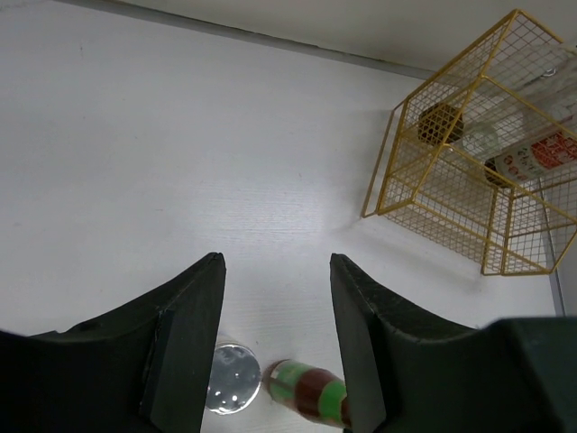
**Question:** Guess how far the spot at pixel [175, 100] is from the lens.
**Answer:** About 48.1 centimeters.

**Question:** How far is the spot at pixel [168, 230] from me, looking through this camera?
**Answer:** About 44.3 centimeters.

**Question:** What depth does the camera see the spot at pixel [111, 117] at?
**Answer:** About 44.7 centimeters.

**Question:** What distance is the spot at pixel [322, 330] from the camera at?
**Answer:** About 48.6 centimeters.

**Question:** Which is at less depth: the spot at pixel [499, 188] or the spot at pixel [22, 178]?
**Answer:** The spot at pixel [22, 178].

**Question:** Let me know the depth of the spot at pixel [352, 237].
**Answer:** About 53.2 centimeters.

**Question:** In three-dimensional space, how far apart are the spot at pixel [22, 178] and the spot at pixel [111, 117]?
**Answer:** About 12.4 centimeters.

